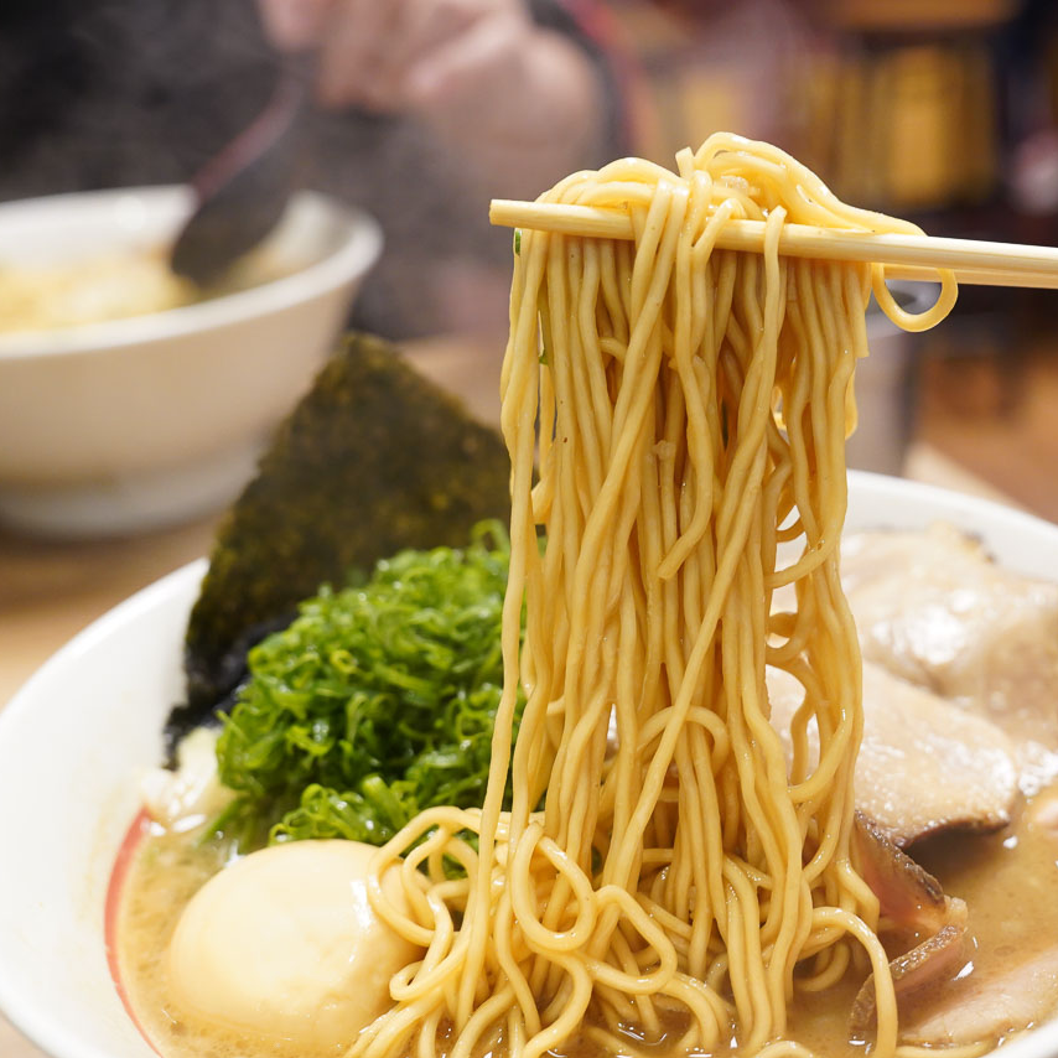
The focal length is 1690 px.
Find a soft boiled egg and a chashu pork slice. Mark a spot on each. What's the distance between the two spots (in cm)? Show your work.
Soft boiled egg: at (286, 945), depth ≈ 28.2 cm
Chashu pork slice: at (969, 633), depth ≈ 35.4 cm
Offset across the image ≈ 13.6 cm
Depth offset = 35.4 - 28.2 = 7.2 cm
Straight-line distance = √(offset across the image² + depth offset²) = √(13.6² + 7.2²) = 15.4 cm
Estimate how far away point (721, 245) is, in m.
0.259
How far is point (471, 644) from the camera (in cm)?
34.3
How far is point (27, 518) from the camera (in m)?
0.493
